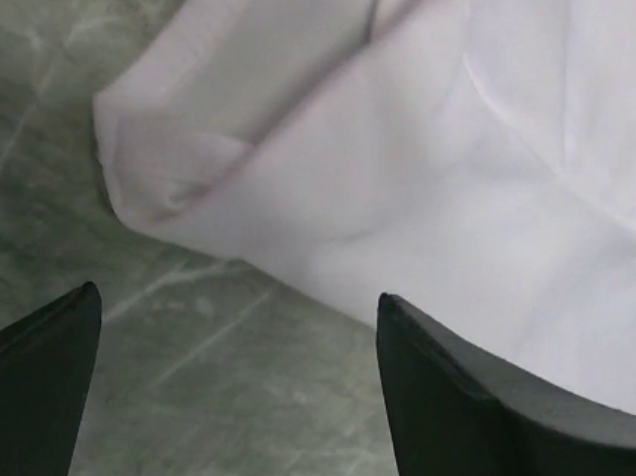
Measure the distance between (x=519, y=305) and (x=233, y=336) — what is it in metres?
0.140

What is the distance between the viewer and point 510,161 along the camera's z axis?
0.764ft

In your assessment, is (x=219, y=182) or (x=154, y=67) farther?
(x=219, y=182)

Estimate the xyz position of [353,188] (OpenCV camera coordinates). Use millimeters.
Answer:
(12, -17, 196)

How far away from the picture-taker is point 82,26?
135mm

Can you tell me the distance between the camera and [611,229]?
0.945 ft

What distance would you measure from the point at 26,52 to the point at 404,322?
0.349ft

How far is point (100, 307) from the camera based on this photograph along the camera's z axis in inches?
5.91

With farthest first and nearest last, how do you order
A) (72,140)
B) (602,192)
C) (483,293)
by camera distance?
(602,192)
(483,293)
(72,140)

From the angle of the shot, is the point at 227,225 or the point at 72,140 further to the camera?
the point at 227,225

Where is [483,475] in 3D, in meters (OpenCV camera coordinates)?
(0.022, 0.032, 0.080)

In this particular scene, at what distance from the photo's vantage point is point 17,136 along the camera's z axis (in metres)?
0.136

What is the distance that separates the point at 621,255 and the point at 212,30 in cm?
24.0

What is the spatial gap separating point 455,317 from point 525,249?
0.043 metres

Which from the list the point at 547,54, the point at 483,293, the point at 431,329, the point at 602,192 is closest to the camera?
the point at 431,329

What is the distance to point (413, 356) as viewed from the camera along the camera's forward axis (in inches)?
4.58

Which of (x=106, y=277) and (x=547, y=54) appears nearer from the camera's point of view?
(x=106, y=277)

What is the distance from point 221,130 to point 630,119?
0.194 metres

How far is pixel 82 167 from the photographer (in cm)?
14.7

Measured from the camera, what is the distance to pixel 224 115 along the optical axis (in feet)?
0.534

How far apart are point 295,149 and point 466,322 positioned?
12.1cm

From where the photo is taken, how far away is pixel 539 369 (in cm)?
29.8

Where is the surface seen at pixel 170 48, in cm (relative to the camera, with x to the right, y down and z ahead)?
(-3.8, -4.9, 14.8)
